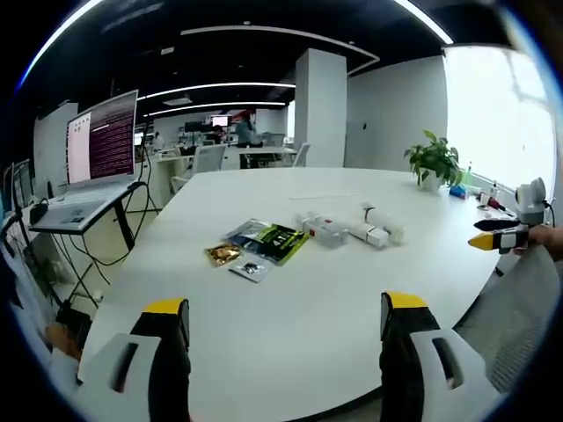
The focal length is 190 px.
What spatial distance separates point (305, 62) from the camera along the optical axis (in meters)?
2.470

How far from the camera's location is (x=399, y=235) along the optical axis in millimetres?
366

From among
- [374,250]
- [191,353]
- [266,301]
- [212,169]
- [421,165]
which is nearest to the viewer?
[191,353]

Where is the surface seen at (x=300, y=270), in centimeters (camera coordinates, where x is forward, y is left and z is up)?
(30.5, -2.6, -10.1)

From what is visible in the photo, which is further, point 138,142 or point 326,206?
point 138,142

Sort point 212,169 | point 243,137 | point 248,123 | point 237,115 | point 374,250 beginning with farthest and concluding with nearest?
1. point 237,115
2. point 248,123
3. point 243,137
4. point 212,169
5. point 374,250

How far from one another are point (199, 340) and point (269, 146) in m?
3.639

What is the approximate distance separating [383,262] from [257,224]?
0.980 feet

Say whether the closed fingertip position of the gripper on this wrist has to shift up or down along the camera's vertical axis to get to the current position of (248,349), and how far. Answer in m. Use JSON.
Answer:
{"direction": "down", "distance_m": 0.109}

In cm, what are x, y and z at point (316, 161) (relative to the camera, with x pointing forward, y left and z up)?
(306.6, -53.2, 84.2)

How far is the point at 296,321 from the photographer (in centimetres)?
21.0

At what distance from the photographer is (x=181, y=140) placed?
16.292ft

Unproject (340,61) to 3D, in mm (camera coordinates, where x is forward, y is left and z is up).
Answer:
(2428, -1000, 2662)

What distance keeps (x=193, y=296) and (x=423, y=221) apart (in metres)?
0.642

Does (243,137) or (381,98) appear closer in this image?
(381,98)

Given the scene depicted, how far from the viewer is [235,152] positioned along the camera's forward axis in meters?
2.324

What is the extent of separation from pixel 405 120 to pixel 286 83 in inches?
143.88

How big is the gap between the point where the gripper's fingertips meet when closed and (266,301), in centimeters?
14.1

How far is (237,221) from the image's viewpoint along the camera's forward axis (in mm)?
468

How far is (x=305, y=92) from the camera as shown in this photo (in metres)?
2.679

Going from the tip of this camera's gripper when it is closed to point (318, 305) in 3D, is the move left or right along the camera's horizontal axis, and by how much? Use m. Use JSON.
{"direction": "right", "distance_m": 0.050}

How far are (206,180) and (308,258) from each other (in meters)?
0.740

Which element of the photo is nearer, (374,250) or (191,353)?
(191,353)

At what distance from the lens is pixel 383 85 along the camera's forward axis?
2513mm

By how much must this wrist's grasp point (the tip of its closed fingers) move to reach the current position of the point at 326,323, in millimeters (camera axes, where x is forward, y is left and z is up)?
(80, -57, -95)

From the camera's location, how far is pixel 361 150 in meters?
3.500

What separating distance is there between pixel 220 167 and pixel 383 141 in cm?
277.2
